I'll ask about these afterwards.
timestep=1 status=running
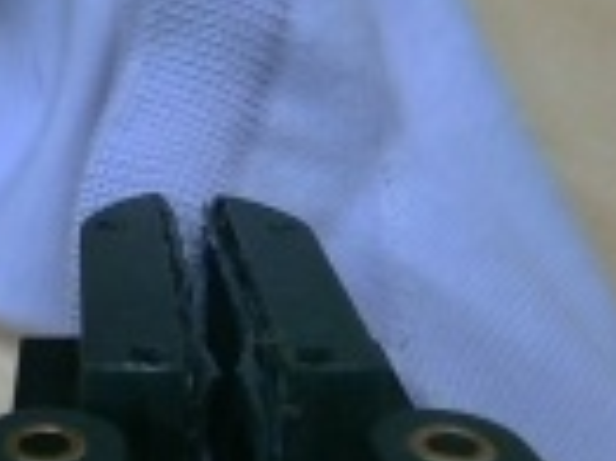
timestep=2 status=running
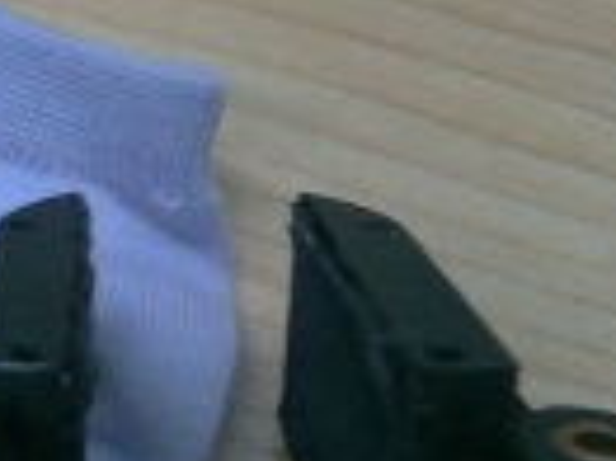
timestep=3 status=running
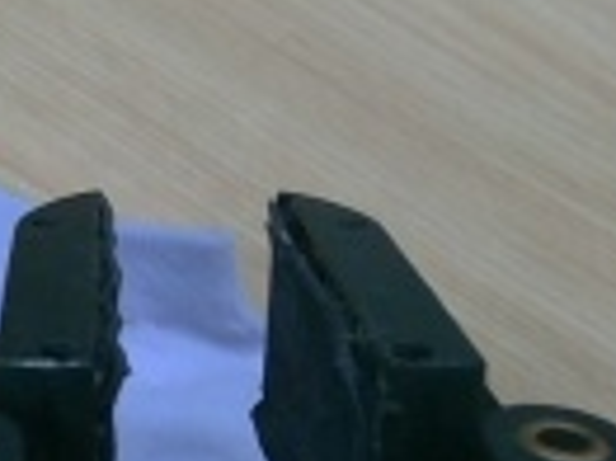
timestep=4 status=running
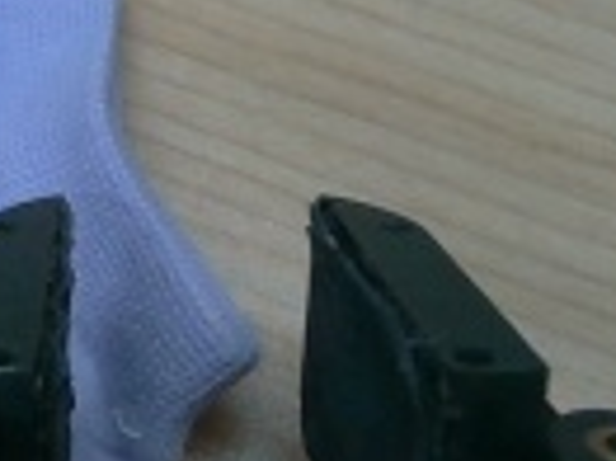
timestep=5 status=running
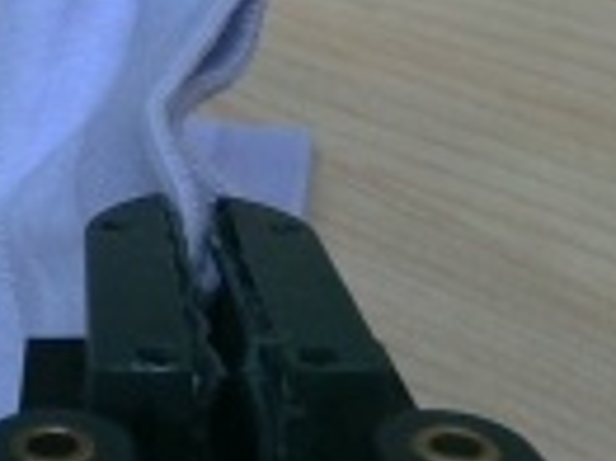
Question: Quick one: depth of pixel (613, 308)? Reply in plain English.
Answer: The image puts pixel (613, 308) at a depth of 7 in.

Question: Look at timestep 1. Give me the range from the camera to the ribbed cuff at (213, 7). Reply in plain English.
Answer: The estimated depth of the ribbed cuff at (213, 7) from the camera is 4 in.

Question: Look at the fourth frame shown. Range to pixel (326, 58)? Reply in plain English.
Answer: In camera coordinates, pixel (326, 58) has a depth of 6 in.

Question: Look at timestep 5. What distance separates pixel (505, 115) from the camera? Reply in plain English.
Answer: The distance between the lens and pixel (505, 115) is 8 in.

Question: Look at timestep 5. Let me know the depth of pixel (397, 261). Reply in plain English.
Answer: The distance between the lens and pixel (397, 261) is 7 in.

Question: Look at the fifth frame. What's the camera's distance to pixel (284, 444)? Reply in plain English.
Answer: From where the picture was taken, pixel (284, 444) is about 3 in away.

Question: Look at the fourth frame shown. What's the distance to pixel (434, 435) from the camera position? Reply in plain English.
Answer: Relative to the camera, pixel (434, 435) sits at a depth of 3 in.

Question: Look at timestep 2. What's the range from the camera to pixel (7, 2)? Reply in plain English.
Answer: From the lens, pixel (7, 2) is about 6 in away.

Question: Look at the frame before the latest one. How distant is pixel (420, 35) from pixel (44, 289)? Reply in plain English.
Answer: As the crow flies, pixel (44, 289) to pixel (420, 35) is 3 in.

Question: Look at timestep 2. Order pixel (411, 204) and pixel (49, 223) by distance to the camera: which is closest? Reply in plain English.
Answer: Out of pixel (411, 204) and pixel (49, 223), closest to the camera is pixel (49, 223).

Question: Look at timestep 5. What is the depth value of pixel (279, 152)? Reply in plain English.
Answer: In camera coordinates, pixel (279, 152) has a depth of 7 in.

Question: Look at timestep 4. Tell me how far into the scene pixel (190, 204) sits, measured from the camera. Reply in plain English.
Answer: The depth of pixel (190, 204) is 5 in.

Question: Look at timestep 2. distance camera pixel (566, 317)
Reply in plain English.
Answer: The depth at pixel (566, 317) is 5 in.

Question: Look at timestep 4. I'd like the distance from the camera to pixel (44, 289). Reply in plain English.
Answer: From the look of it, pixel (44, 289) is 3 in from the camera.

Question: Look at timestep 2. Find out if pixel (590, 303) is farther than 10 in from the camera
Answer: no

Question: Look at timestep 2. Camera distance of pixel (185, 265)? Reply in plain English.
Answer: Measured from the camera, pixel (185, 265) is 4 in away.

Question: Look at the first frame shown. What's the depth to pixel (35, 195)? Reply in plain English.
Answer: The depth of pixel (35, 195) is 5 in.

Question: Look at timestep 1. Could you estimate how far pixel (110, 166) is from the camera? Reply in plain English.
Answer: In camera coordinates, pixel (110, 166) has a depth of 4 in.

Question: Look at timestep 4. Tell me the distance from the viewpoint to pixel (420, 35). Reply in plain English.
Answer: Looking through the camera, pixel (420, 35) is about 6 in away.

